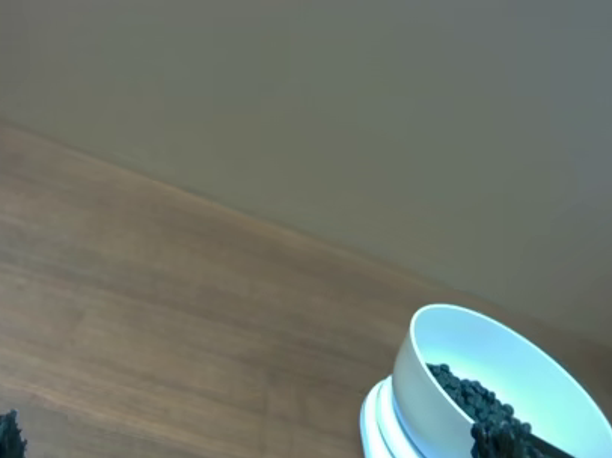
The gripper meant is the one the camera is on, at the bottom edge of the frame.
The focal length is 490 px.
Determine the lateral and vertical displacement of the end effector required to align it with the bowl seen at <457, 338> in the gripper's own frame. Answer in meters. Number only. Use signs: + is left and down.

-0.173, 0.171

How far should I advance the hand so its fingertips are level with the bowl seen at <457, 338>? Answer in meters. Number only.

0.294

